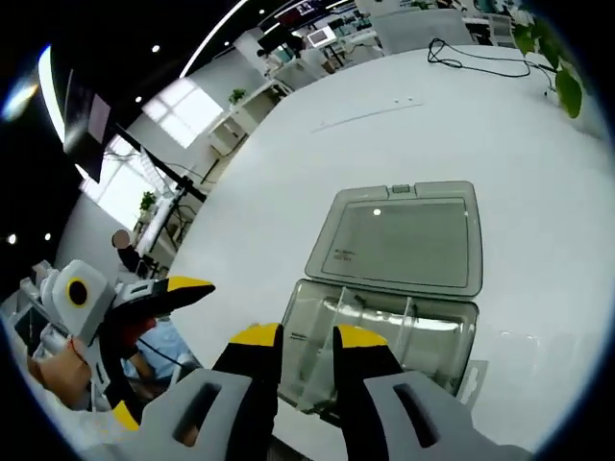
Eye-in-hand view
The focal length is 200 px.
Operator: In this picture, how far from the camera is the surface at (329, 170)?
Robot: 13.2 inches.
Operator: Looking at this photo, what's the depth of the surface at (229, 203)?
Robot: 20.6 inches.
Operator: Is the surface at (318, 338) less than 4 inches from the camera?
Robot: No.
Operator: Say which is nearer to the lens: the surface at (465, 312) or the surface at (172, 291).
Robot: The surface at (465, 312).
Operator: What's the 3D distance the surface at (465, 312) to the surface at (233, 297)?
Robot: 12.3 inches.
